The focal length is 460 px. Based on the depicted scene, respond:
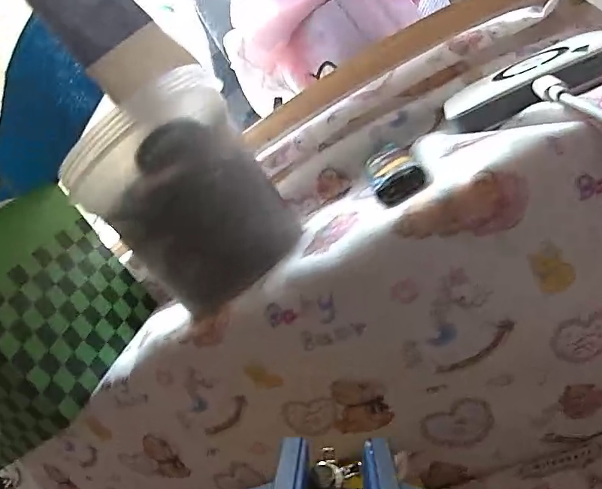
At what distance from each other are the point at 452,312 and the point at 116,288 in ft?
0.798

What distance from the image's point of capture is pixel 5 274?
239 mm

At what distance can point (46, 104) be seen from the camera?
0.794ft

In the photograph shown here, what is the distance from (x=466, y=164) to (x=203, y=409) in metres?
0.174

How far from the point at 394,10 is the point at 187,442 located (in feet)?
1.122

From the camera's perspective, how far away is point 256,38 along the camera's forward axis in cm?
34.2

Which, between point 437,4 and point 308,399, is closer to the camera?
point 308,399

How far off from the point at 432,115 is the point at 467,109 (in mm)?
63

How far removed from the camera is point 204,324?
20.9 cm

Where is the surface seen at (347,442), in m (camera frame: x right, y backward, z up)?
(0.023, -0.213, -0.097)

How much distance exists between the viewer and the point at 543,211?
0.479ft

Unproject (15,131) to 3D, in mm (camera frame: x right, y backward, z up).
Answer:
(-196, -268, 86)

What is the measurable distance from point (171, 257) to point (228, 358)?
56 millimetres

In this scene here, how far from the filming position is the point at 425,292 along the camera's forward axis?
0.542 ft

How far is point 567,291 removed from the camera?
0.153 m

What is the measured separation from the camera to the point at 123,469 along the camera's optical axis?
0.267 m

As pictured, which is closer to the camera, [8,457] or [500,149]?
[500,149]

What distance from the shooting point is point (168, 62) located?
21.0 cm

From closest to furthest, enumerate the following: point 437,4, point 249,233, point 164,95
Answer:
point 164,95 < point 249,233 < point 437,4

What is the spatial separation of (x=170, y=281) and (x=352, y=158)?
122 millimetres

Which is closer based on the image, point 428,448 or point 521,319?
point 521,319

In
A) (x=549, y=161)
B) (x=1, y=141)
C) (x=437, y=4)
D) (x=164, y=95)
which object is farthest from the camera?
(x=437, y=4)

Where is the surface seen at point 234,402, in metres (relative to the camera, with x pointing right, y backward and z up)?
(-0.034, -0.218, -0.078)
